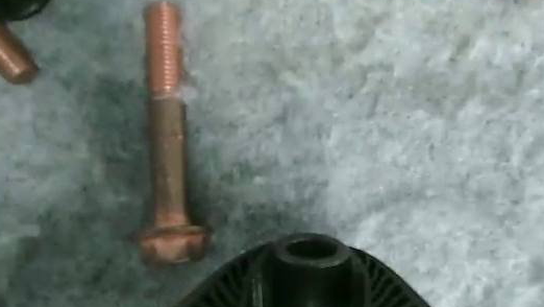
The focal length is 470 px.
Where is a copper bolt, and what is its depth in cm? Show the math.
Pixel: (173, 240)
Edges: (173, 4), (173, 262)
Apparent size = 262 - 4 = 258 px
Physical size ~ 7.3 cm
Depth = focal length * physical size / apparent size = 470 * 7.3 / 258 = 13.3 cm
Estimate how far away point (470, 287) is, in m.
0.132
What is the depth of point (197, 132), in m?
0.136
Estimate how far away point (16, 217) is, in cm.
13.2
